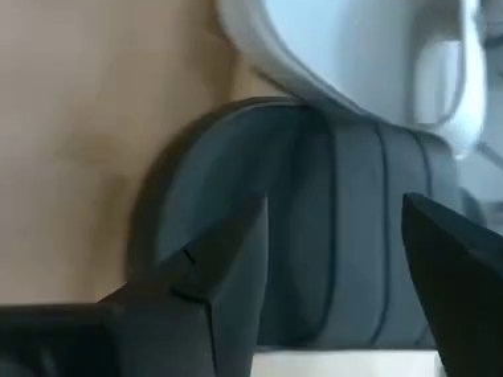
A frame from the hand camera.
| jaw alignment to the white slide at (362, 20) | 21 millimeters right, then 31 millimeters up |
